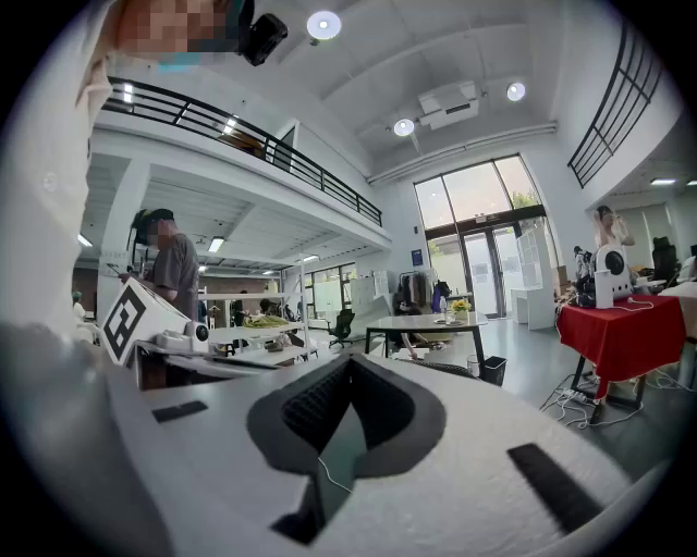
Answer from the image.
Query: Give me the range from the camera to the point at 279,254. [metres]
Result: 5.19
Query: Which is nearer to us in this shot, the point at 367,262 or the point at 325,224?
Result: point at 325,224
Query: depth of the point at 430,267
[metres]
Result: 4.46
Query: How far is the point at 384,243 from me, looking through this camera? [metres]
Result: 4.75
